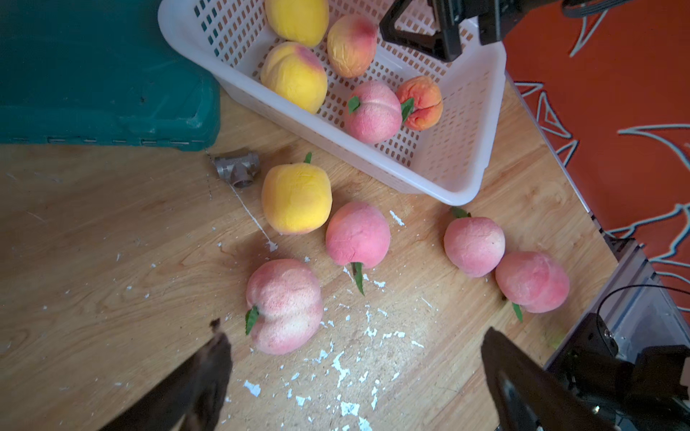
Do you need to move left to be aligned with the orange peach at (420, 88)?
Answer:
no
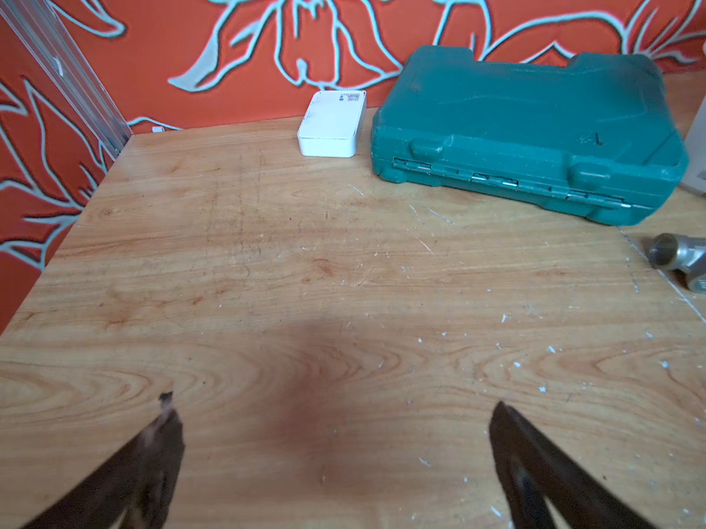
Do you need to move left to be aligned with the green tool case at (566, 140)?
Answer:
no
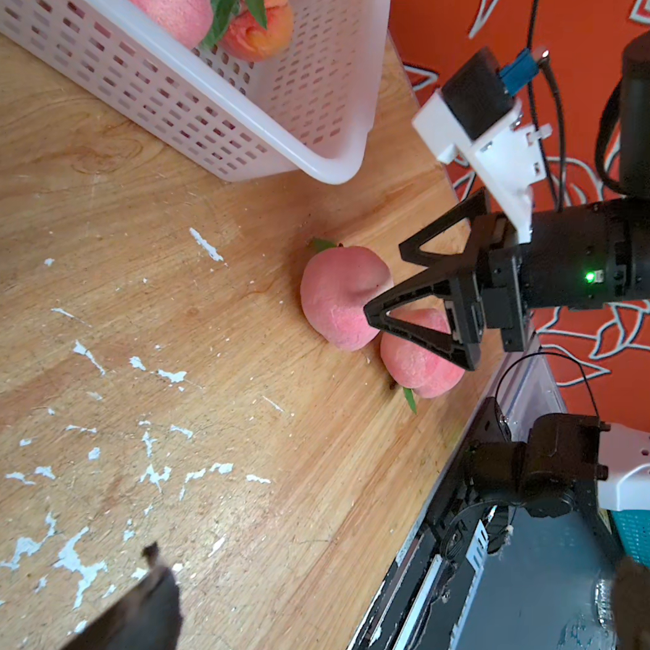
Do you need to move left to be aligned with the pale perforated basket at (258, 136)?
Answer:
yes
